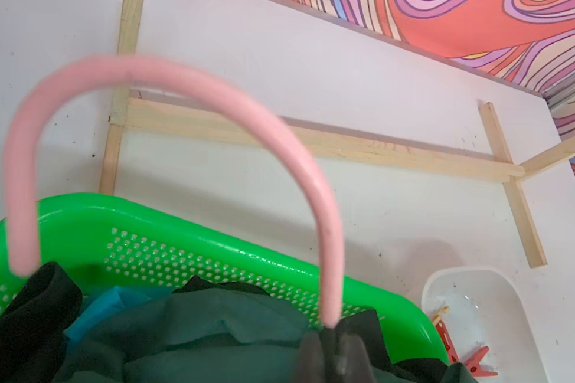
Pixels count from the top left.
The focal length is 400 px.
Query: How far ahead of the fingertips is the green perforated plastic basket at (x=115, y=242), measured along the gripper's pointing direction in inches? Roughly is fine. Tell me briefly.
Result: 7 inches from the fingertips.
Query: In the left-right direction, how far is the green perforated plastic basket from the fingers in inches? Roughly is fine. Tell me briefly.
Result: From here, 6 inches to the left.
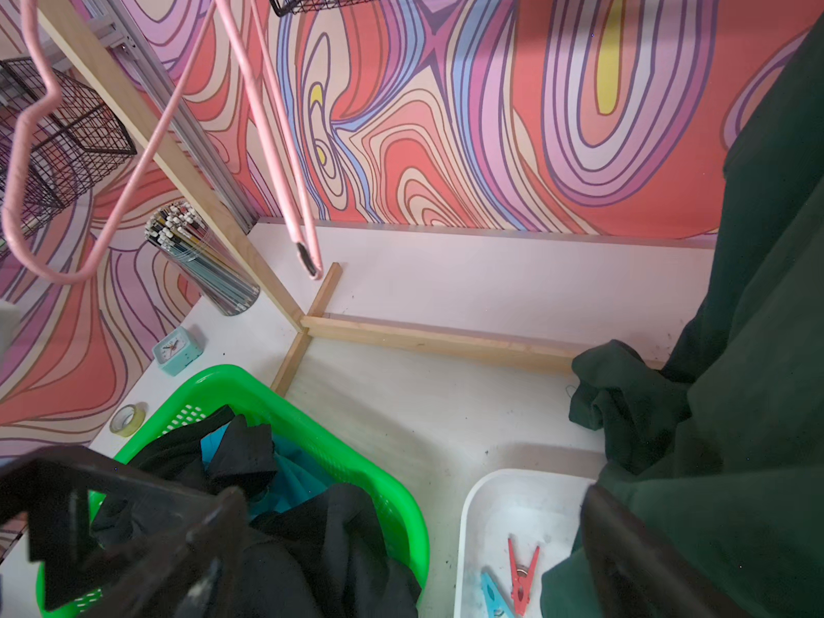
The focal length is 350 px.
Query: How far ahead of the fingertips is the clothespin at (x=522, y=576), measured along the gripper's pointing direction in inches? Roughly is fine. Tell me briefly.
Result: 5 inches from the fingertips.
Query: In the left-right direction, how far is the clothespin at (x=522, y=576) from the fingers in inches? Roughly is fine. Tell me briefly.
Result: From here, 4 inches to the right.
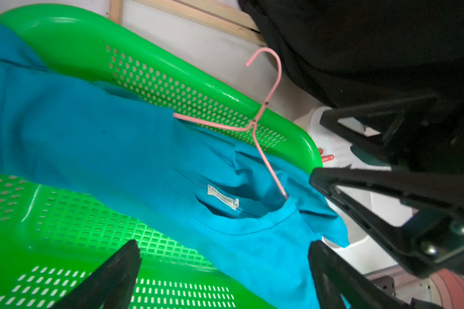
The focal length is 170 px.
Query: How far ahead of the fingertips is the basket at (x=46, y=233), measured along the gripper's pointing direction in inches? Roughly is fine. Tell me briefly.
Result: 3 inches from the fingertips.
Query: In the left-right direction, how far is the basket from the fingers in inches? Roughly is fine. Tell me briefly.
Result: From here, 8 inches to the left.
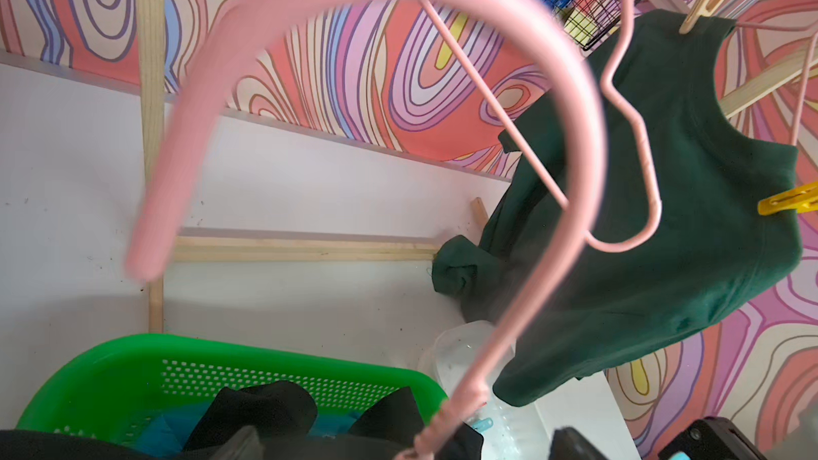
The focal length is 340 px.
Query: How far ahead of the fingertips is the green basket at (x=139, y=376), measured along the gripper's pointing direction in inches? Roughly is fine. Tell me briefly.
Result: 6 inches from the fingertips.
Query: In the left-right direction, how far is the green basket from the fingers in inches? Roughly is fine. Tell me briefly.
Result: From here, 9 inches to the left.
